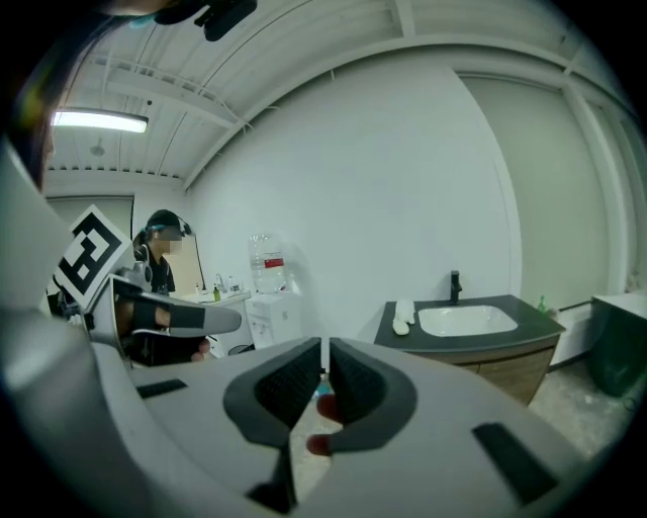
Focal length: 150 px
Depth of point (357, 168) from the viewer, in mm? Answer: 885
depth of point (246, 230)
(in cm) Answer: 141.2
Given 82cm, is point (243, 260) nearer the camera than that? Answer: no
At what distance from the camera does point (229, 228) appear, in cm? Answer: 154.9
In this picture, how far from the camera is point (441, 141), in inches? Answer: 25.0
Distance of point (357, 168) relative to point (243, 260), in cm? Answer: 134.9
